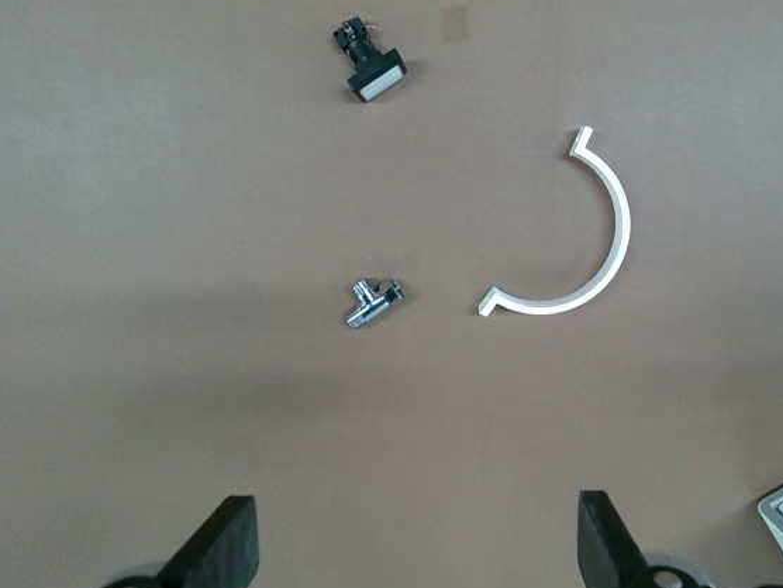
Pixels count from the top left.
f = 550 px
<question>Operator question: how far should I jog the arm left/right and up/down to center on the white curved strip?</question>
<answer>Right by 14.2 cm, up by 4.4 cm</answer>
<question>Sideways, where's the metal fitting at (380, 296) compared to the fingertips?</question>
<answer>Left by 5.9 cm</answer>
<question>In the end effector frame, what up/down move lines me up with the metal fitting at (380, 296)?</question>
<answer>Up by 3.4 cm</answer>
